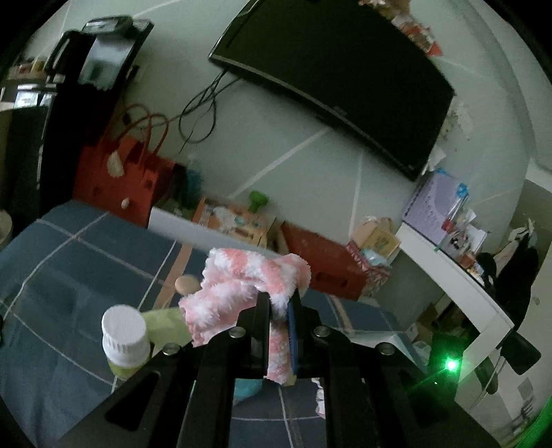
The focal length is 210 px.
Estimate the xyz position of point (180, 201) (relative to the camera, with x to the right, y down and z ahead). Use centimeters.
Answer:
(-33.2, -12.7, 69.3)

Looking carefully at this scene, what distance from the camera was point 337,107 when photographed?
553mm

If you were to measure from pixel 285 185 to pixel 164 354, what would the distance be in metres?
0.802

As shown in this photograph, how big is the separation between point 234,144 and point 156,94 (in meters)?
0.372

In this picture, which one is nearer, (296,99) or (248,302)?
(248,302)

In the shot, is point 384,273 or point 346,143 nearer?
point 346,143

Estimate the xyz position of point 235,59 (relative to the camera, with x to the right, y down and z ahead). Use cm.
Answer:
(-11.4, -51.5, 44.3)

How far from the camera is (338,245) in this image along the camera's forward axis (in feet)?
3.085

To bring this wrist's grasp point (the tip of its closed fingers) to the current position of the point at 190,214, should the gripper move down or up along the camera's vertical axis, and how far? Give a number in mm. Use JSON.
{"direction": "up", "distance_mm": 104}

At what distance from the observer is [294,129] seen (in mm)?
721

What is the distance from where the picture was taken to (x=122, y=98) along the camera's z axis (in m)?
0.512

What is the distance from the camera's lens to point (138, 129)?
0.591 meters

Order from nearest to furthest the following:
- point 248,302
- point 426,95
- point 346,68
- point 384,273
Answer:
point 248,302, point 346,68, point 426,95, point 384,273

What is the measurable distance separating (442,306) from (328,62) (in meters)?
2.064

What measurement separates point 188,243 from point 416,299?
1.662m

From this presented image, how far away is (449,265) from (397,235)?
13.63 inches

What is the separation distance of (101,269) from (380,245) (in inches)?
39.68

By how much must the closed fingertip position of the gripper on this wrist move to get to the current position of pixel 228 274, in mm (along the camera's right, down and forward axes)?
(-30, -10, 6)

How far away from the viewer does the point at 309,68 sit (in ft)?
1.583

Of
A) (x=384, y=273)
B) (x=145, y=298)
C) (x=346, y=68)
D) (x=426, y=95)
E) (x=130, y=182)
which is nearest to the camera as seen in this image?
(x=145, y=298)

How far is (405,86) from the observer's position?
0.525 m

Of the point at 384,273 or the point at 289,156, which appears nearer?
the point at 289,156

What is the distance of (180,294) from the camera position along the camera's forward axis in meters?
0.347

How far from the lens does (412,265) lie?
1159 millimetres

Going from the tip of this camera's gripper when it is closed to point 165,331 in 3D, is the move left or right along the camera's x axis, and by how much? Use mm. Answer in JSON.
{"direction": "left", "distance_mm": 130}

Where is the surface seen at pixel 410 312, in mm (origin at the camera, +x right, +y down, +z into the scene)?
(1126, 618, 1417)

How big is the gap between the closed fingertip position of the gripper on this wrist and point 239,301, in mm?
22
